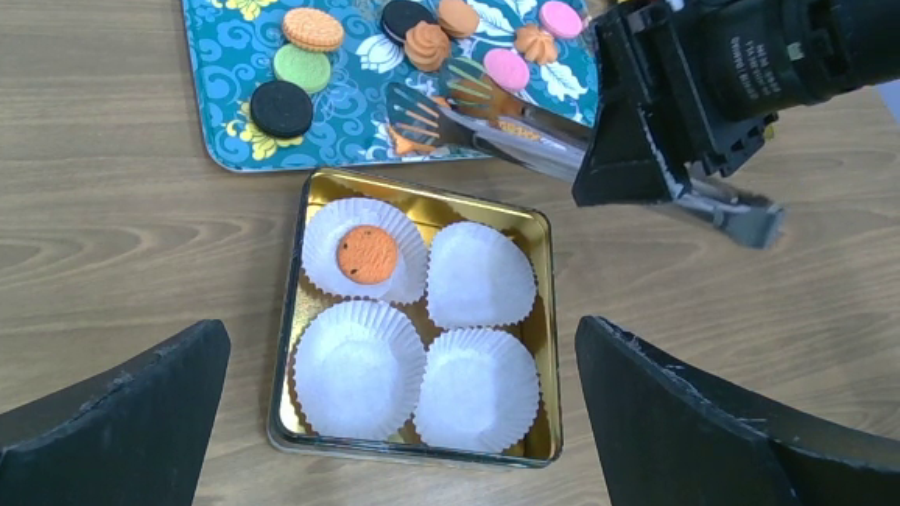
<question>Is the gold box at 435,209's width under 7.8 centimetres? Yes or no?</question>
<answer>No.</answer>
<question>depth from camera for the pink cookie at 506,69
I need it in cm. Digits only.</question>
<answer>53.1</answer>
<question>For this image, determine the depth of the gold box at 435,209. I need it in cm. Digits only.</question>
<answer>42.8</answer>
